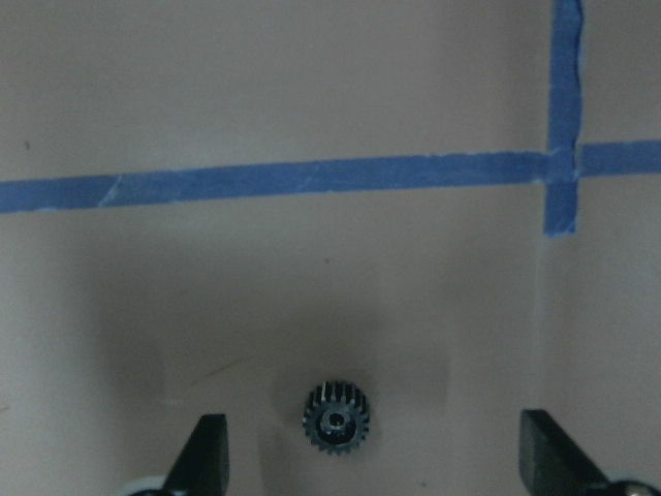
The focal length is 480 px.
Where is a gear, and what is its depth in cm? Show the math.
Pixel: (336, 417)
Endpoints: (333, 452), (339, 381)
Size in pixels = √((339 - 333)² + (452 - 381)²) = 71 px
Actual size ≈ 2.3 cm
Distance = focal length × actual size / size in pixels = 480 × 2.3 / 71 = 15.5 cm
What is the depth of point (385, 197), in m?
0.148
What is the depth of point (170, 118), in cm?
14.5
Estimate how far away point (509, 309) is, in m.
0.155
